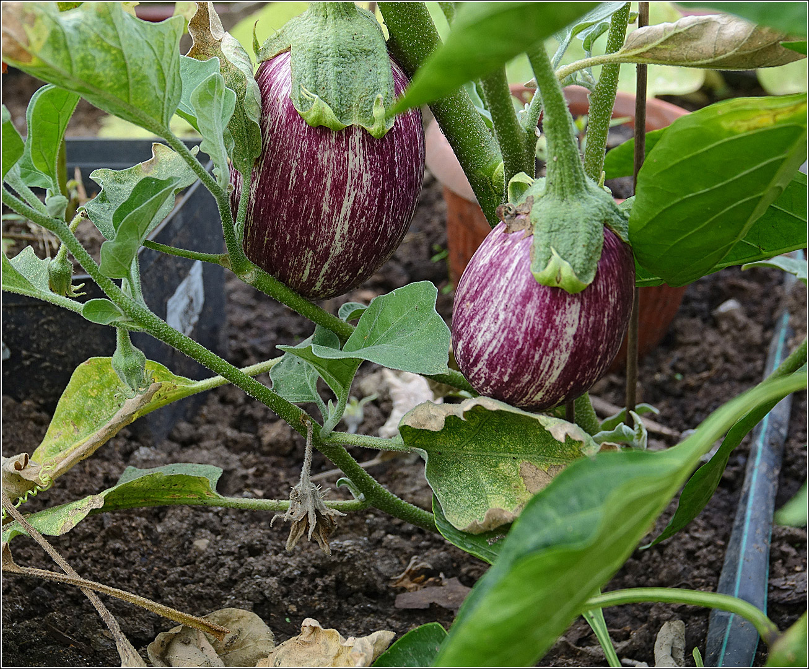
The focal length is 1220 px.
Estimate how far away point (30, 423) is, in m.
0.940
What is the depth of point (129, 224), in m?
0.571
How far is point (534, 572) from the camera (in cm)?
46.6
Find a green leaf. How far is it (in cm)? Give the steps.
Pixel: (489, 457)
Edges: (405, 442), (594, 452)
Apparent size = sqrt((594 - 405)**2 + (452 - 442)**2) = 189 px
Physical size ~ 9.6 cm
Depth = focal length * physical size / apparent size = 1220 * 9.6 / 189 = 62.0 cm
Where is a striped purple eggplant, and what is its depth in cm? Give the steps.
Pixel: (327, 192)
Edges: (288, 54), (323, 297)
Apparent size = sqrt((323 - 288)**2 + (297 - 54)**2) = 246 px
Physical size ~ 12.3 cm
Depth = focal length * physical size / apparent size = 1220 * 12.3 / 246 = 61.0 cm
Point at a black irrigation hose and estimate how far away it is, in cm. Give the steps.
Pixel: (753, 521)
Edges: (727, 664), (792, 275)
Apparent size = sqrt((792 - 727)**2 + (664 - 275)**2) = 394 px
Physical size ~ 26.8 cm
Depth = focal length * physical size / apparent size = 1220 * 26.8 / 394 = 83.0 cm
